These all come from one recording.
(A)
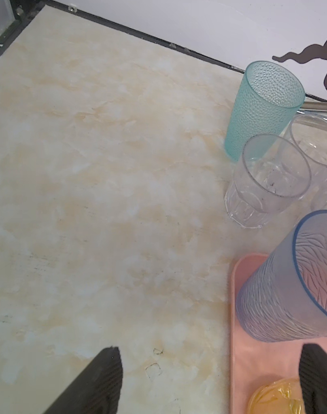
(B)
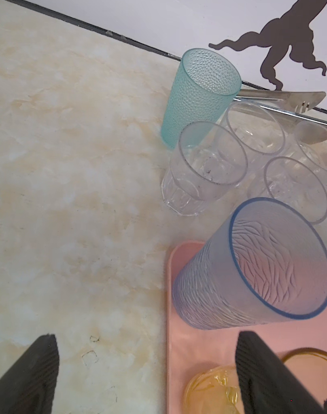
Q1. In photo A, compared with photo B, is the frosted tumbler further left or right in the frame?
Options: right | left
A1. right

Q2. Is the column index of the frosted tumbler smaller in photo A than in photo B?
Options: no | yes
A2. no

